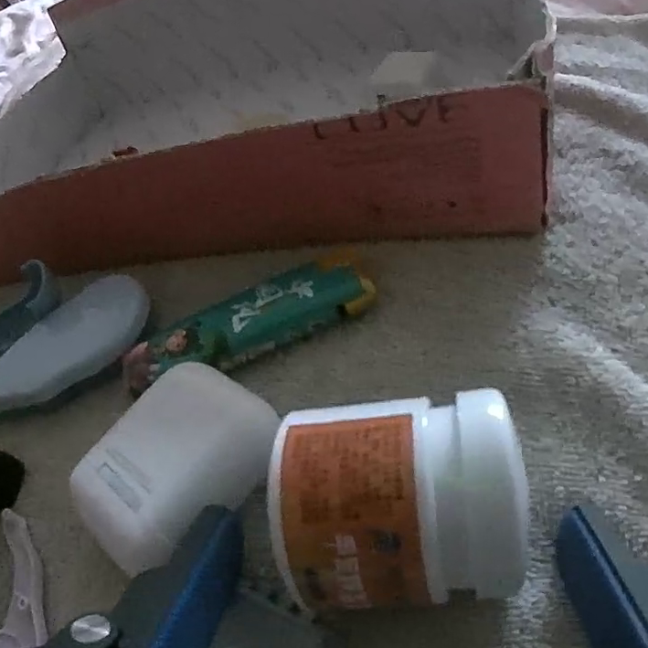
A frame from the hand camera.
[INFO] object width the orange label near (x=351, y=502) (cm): 2.3
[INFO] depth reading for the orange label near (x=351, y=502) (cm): 8.9
